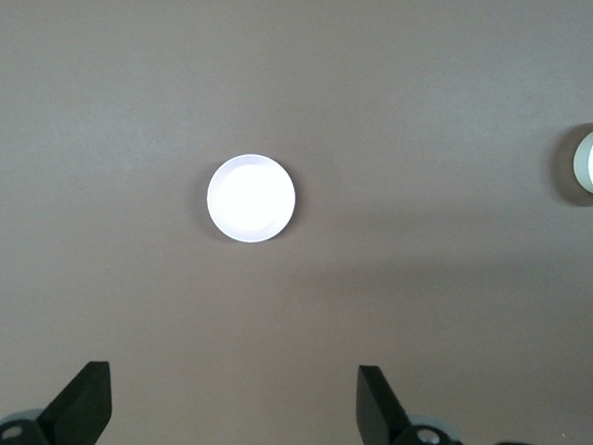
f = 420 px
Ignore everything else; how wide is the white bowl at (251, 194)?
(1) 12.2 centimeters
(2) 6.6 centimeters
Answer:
1
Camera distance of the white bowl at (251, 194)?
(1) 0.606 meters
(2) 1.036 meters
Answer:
1
